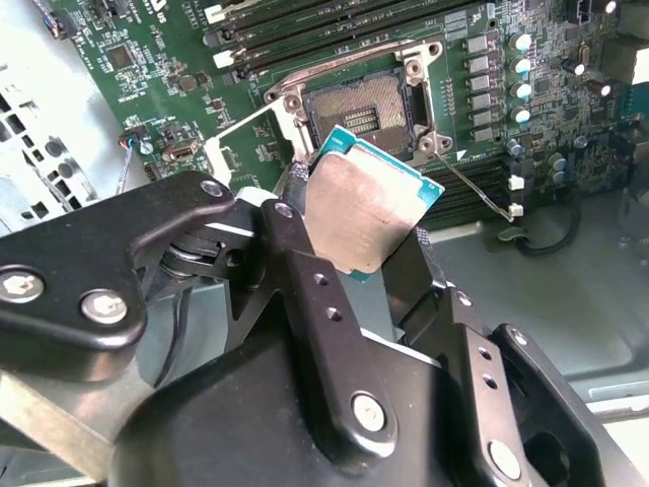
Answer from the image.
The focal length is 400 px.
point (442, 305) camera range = 12.1 cm
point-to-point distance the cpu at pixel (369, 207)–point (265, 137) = 12.5 cm
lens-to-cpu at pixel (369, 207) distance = 14.8 cm
